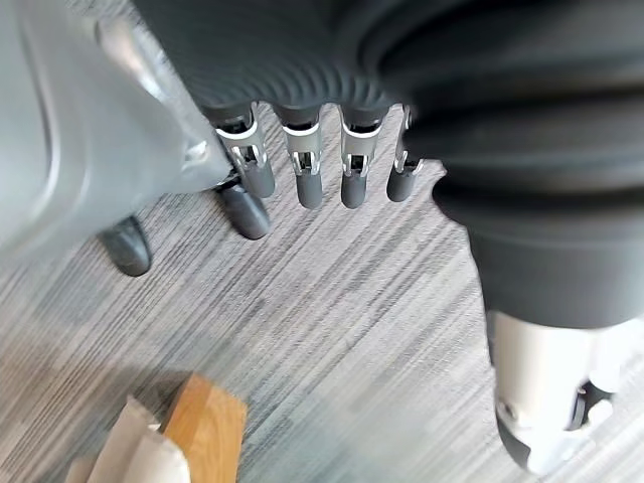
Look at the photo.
The point at (360, 361) or the point at (392, 104), which one's closer?
That would be the point at (392, 104).
The point at (449, 417) or the point at (431, 178), which one's closer?
That would be the point at (431, 178).
what depth is the point at (8, 368) at
The depth is 0.578 m.
What's the z-distance of the point at (337, 289) from the camera?
I'd say 0.579 m.
Camera-to-point at (94, 316) range?
It's 0.561 m away.
I'd like to know the distance between the point at (431, 178) and the point at (392, 104).
About 0.505 m apart.
